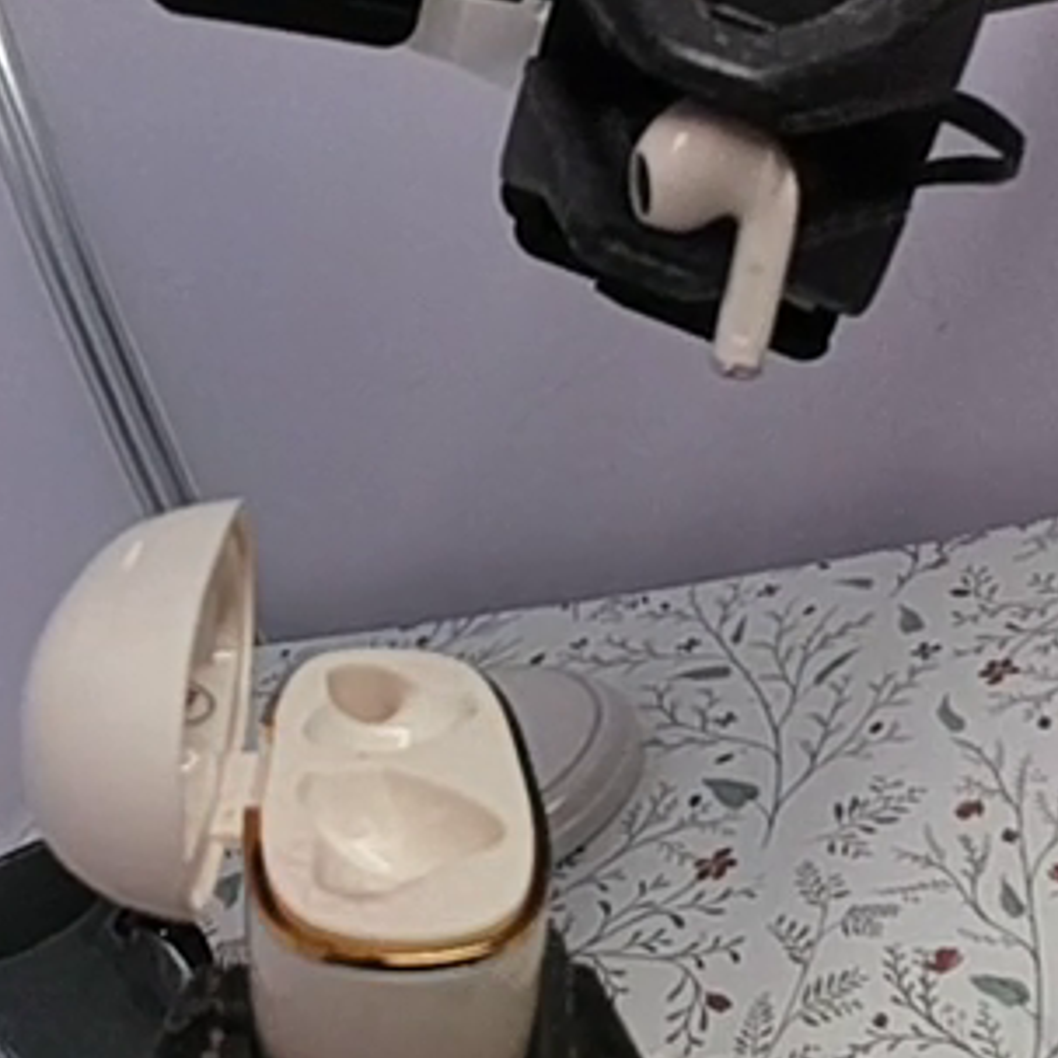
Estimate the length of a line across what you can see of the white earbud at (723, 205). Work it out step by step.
Physical size: about 2.5 cm
Edge pixels: (671, 108), (778, 308)
Size in the image = sqrt((778 - 671)^2 + (308 - 108)^2) = 227 px
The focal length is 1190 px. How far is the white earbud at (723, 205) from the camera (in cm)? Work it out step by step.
Depth = focal length * physical size / size in the image = 1190 * 2.5 / 227 = 13.1 cm
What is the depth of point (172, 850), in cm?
7.5
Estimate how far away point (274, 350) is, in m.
0.837
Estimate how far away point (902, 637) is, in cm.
54.6
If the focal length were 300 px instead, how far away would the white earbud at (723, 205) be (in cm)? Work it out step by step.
Depth = focal length * physical size / size in the image = 300 * 2.5 / 227 = 3.3 cm
